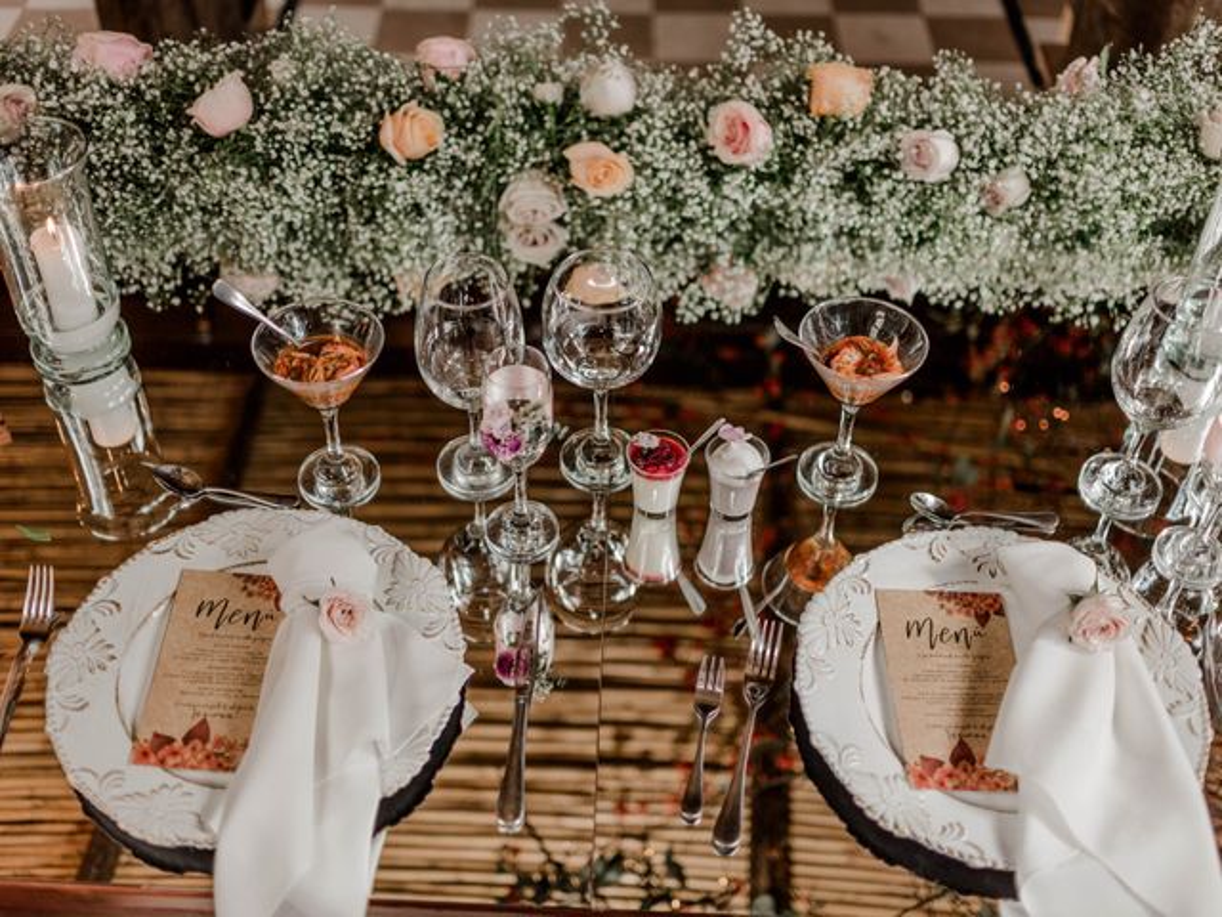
Q1. Please work out how wide the white ceramic plate at pixel column 871, row 717 is. No need to be exact. Reply in plain English.
A1. Best guess: 0.3 metres.

Q2. how long the wine glass at pixel column 463, row 360 in real life
No need to be exact. Reply in plain English.
A2. About 0.2 metres.

Q3. distance from camera to the wine glass at pixel column 463, row 360? No need to be exact. Reply in plain English.
A3. It's roughly 1.6 metres from the lens.

